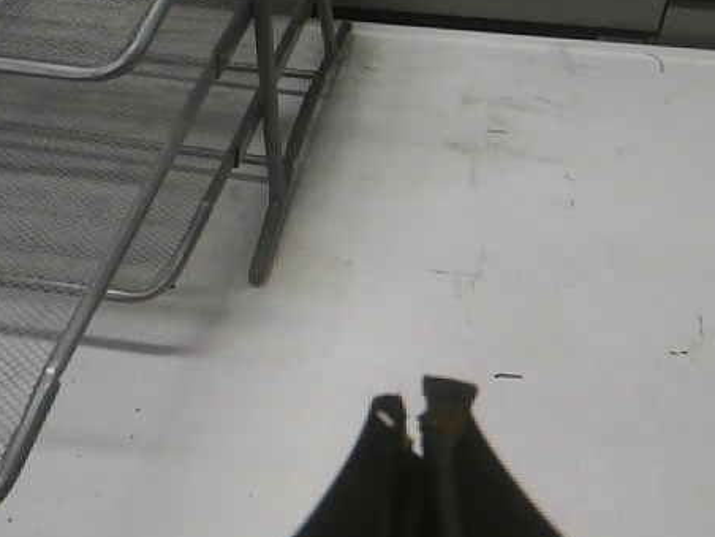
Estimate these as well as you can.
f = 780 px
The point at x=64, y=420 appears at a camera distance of 15.9 in.
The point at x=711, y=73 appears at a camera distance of 23.7 in.
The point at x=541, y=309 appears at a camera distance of 17.5 in.
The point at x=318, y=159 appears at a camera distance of 21.3 in.
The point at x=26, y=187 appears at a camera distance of 20.3 in.
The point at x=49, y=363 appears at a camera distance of 11.3 in.
